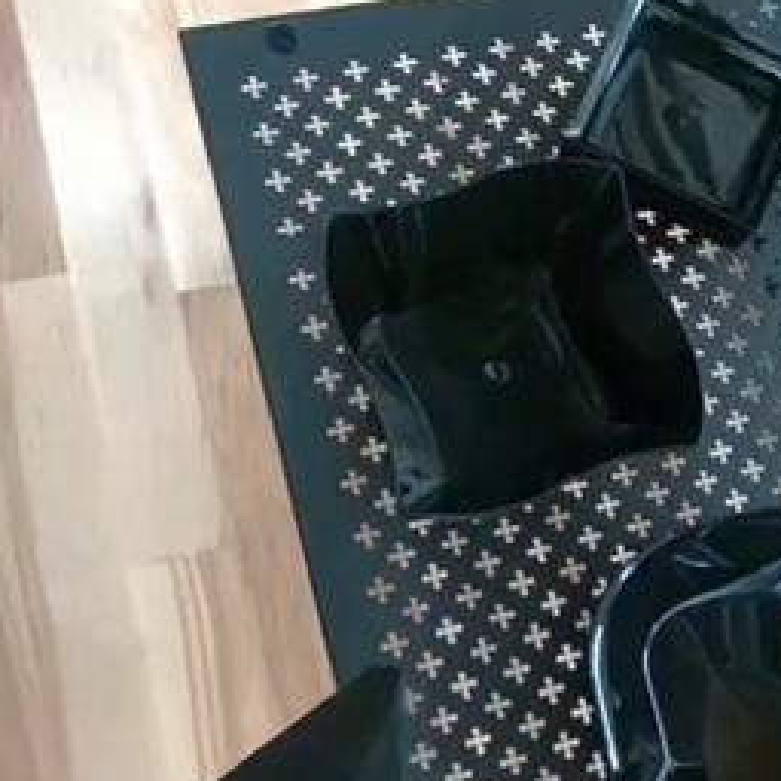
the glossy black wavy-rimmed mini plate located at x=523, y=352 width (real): 8.3 cm
